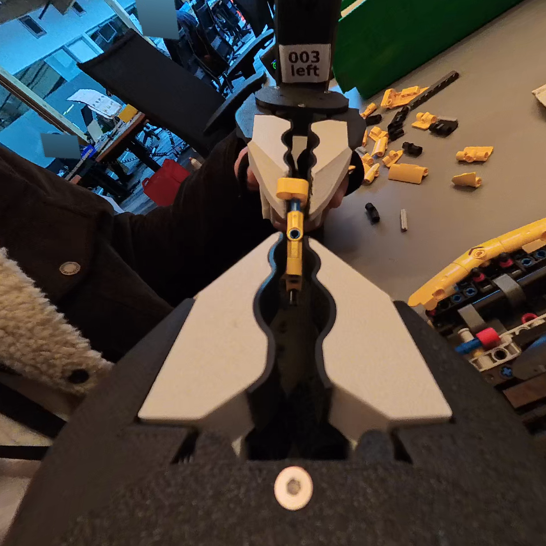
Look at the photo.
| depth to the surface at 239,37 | 457.6 centimeters |
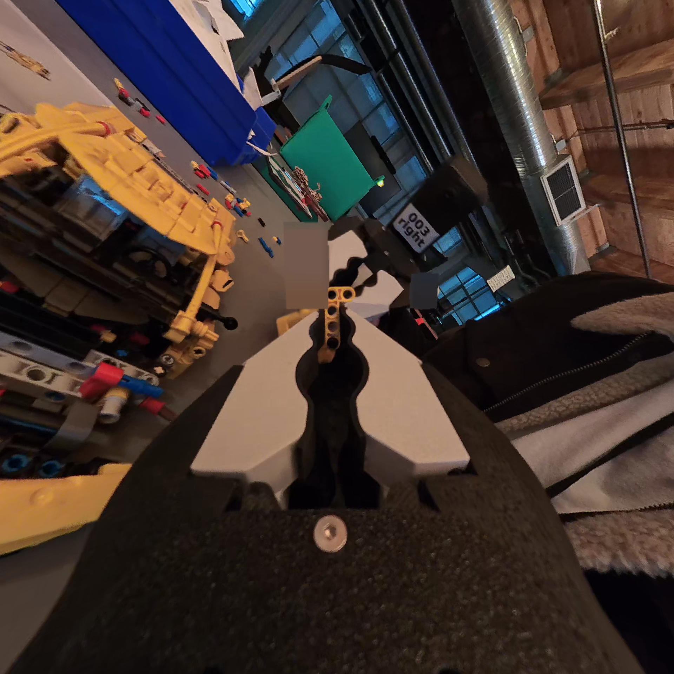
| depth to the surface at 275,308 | 32.7 centimeters |
